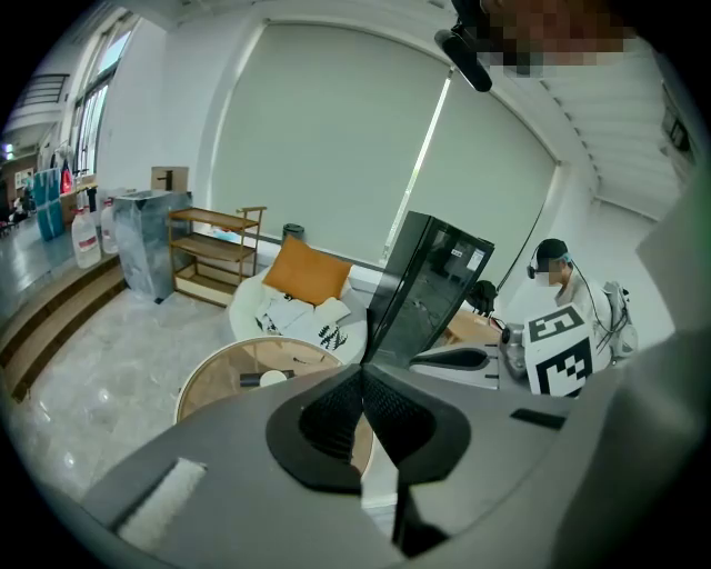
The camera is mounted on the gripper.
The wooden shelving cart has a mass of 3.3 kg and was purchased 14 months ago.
What distance separates the surface at column 220, row 340 from the orange cushion at column 298, row 291? Measure in cm. Round it. Answer in JSON. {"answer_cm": 62}
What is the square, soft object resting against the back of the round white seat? A cushion
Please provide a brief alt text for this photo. A fisheye view from a gripper shows a bright room with a round chair, a round table, a dark cabinet and a person wearing a cap.
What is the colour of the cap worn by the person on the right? Black
From where this photo was taken, how far away is the surface at column 296, row 349? Measure in cm. Round it. Answer in JSON. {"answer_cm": 61}
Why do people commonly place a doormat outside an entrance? A doormat allows people to wipe dirt and moisture from their shoes before entering.
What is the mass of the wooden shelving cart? The wooden shelving cart has a mass of 3.3 kg.
Quick check: how far is the wooden shelf at column 217, row 250 from the table at column 222, row 372? Measure in cm. Round it. Answer in JSON. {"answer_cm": 91}
